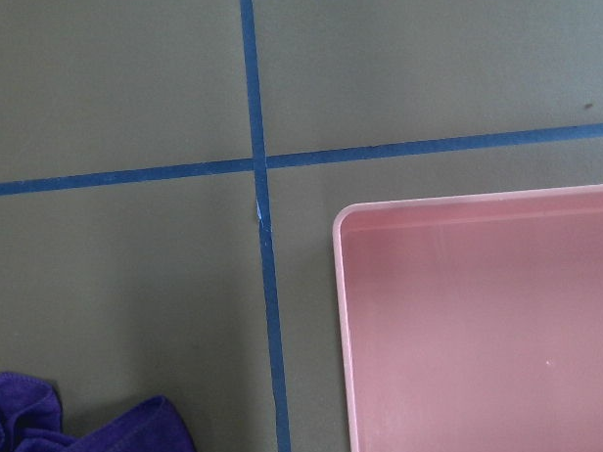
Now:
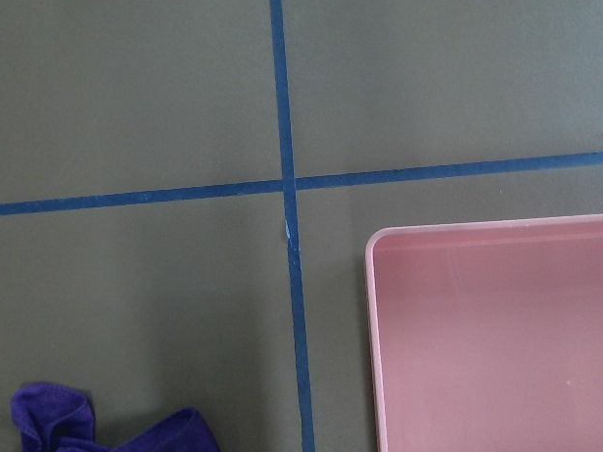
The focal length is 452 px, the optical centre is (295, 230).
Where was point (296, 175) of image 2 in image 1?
[267, 153]
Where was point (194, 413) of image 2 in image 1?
[163, 401]
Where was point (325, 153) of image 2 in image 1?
[297, 129]
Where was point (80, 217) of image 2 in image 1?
[42, 200]
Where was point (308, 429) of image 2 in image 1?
[283, 415]
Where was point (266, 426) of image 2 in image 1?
[239, 412]
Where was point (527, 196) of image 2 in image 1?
[506, 172]
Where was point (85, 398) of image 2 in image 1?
[51, 388]
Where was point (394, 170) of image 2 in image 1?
[369, 147]
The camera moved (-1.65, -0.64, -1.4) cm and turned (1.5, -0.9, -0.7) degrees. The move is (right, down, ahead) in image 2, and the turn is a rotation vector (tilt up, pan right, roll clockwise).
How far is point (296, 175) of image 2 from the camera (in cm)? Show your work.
Match in image 1: (267, 153)
Lens distortion: small
Without the rotation = (267, 153) rotated by (-1.5, 0.9, 0.7) degrees = (275, 165)
Disparity in x = 275 − 296 = -21 px
Pixels from centre = 275 − 295 = -20 px
Depth = (focal length × move right − pixels from centre × move ahead) / disparity = (452 × (-1.65) − (-20) × (-1.4)) / (-21) = (-745.8 − 28) / (-21) = -773.8 / (-21) = 36.8 cm
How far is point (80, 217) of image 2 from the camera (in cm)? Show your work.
Match in image 1: (42, 200)
Lens distortion: small
Without the rotation = (42, 200) rotated by (-1.5, 0.9, 0.7) degrees = (52, 209)
Disparity in x = 52 − 80 = -28 px
Pixels from centre = 52 − 295 = -243 px
Depth = (focal length × move right − pixels from centre × move ahead) / disparity = (452 × (-1.65) − (-243) × (-1.4)) / (-28) = (-745.8 − 340.2) / (-28) = -1086 / (-28) = 38.8 cm
